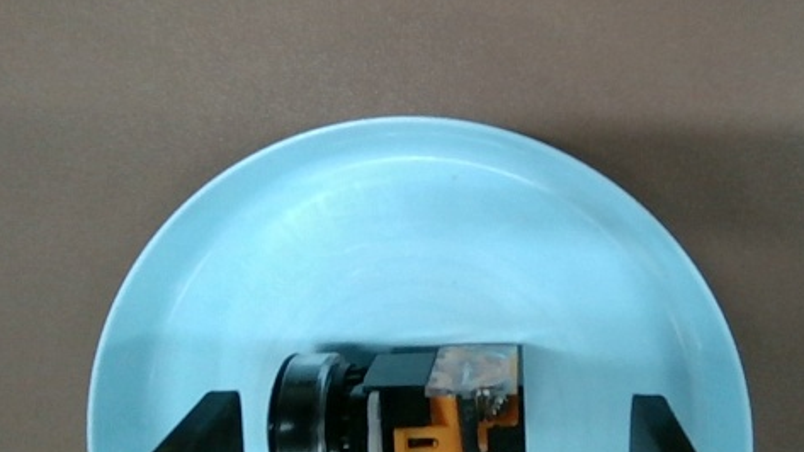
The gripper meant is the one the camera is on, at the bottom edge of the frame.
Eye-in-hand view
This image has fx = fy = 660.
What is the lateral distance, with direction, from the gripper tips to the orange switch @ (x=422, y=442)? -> Left 4 mm.
